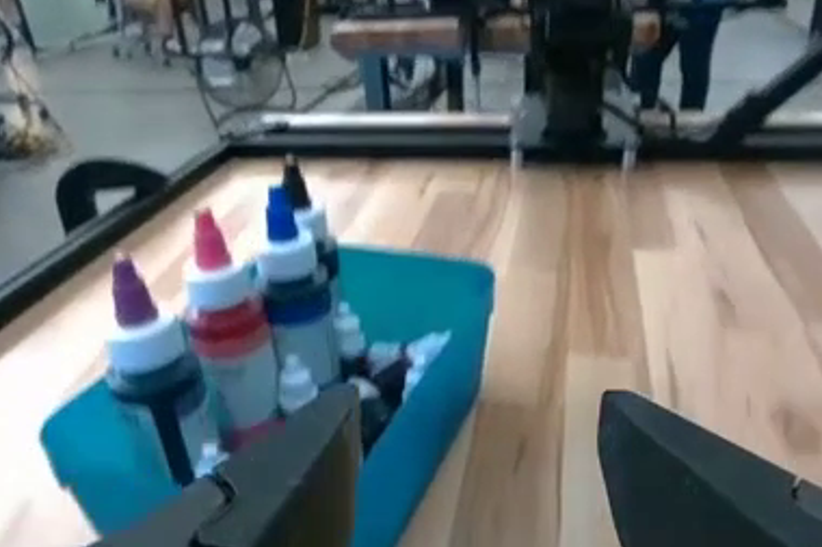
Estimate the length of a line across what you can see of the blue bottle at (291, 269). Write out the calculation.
Physical span: about 9.0 cm
Endpoints: (275, 186), (314, 381)
Span in the image = sqrt((314 - 275)^2 + (381 - 186)^2) = 199 px
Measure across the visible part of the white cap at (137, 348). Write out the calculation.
Physical span: about 2.7 cm
Endpoints: (109, 355), (187, 336)
Span in the image = sqrt((187 - 109)^2 + (355 - 336)^2) = 80 px
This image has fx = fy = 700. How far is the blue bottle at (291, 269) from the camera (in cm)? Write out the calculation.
Depth = focal length * physical span / span in the image = 700 * 9.0 / 199 = 31.7 cm
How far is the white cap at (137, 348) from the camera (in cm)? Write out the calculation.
Depth = focal length * physical span / span in the image = 700 * 2.7 / 80 = 23.6 cm
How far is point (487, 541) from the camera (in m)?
0.280
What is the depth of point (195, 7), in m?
4.095
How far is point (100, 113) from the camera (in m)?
3.829
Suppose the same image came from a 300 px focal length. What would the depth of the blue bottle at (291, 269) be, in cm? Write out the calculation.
Depth = focal length * physical span / span in the image = 300 * 9.0 / 199 = 13.6 cm
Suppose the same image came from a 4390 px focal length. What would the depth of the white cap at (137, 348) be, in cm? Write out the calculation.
Depth = focal length * physical span / span in the image = 4390 * 2.7 / 80 = 148.2 cm
